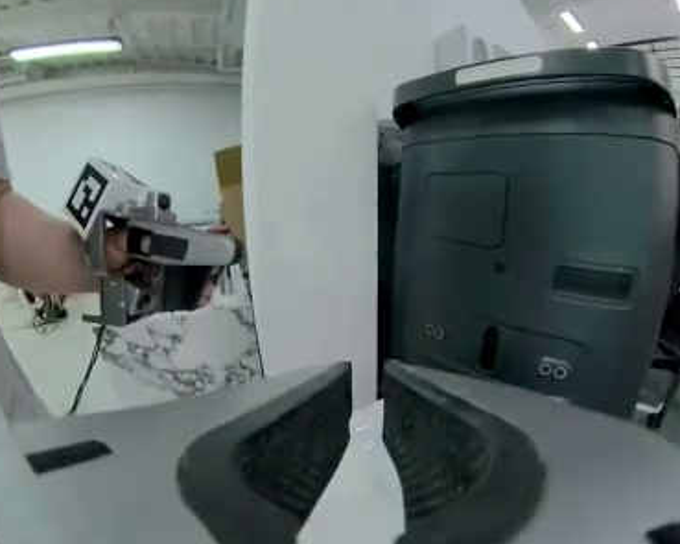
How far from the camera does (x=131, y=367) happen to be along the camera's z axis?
0.72 m

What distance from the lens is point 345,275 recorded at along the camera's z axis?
0.57 meters

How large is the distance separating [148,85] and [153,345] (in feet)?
12.81

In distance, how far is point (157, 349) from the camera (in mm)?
737

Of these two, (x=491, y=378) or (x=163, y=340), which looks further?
(x=163, y=340)

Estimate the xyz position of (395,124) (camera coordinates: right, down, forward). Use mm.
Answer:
(115, -313, 531)

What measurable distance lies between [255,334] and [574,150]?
0.89m

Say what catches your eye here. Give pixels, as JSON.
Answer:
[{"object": "thin white sheet", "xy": [345, 543]}]

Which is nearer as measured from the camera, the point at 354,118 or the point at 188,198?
the point at 354,118

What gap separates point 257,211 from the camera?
458mm

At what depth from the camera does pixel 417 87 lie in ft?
1.28

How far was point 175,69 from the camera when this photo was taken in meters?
2.88

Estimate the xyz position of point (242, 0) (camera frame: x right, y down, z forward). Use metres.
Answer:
(-0.883, -2.150, 1.594)

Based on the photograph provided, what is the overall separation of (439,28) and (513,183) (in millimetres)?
1781

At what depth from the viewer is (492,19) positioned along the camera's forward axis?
1435mm

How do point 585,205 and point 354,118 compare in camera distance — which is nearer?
point 585,205

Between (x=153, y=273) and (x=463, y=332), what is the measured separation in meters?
0.50

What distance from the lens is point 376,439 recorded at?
39.4cm
